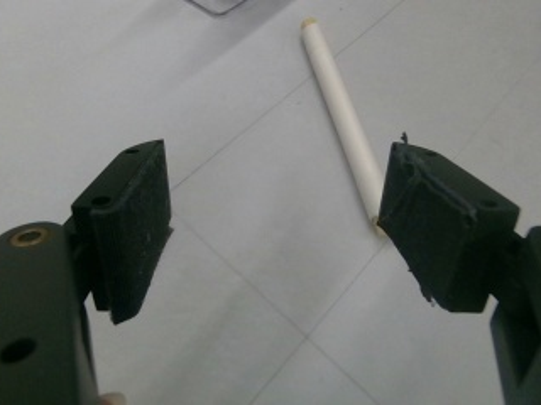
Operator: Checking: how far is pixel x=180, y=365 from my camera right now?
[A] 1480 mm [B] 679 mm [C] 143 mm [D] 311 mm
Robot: C
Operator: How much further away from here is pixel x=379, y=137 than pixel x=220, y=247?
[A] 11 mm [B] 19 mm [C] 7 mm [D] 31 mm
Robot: D
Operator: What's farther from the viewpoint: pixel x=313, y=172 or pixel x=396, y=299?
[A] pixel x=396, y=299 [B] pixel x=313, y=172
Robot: B
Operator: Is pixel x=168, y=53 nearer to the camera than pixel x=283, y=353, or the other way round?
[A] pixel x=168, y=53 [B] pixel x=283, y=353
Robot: B
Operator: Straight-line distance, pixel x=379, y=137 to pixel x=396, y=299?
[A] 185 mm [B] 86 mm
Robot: B
